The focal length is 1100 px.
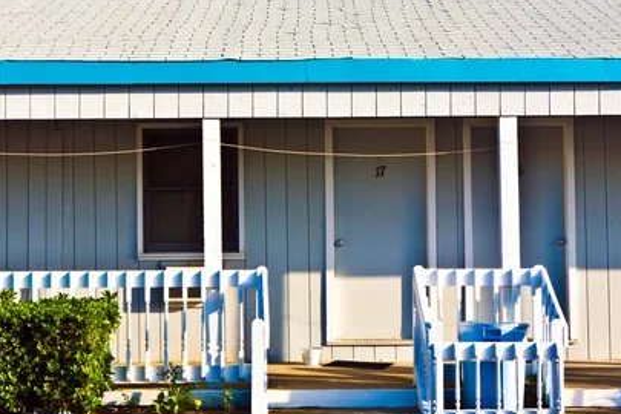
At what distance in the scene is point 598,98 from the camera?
890 cm

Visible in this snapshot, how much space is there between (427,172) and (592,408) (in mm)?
2967

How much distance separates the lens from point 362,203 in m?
10.5

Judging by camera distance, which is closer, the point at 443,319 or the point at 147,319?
the point at 147,319

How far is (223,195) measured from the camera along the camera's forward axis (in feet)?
34.1

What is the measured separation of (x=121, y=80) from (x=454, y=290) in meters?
3.85

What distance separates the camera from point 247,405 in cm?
847

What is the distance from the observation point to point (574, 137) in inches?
408

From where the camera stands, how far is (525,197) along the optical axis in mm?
10535

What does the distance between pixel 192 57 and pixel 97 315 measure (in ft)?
7.56

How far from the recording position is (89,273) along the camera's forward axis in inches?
344

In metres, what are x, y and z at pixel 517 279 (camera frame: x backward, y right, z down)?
(-8.82, 1.65, 0.58)

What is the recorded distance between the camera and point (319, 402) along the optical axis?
8.51 metres

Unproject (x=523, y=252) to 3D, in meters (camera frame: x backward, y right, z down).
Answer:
(-10.56, 2.03, 0.43)

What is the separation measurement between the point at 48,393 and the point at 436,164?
4.40 meters

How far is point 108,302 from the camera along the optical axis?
834cm

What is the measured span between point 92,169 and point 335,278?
2516 millimetres

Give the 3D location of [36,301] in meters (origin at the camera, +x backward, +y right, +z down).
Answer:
(-8.23, -2.06, 0.71)

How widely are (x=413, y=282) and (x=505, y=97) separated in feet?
6.12

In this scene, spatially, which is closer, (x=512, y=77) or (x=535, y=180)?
(x=512, y=77)
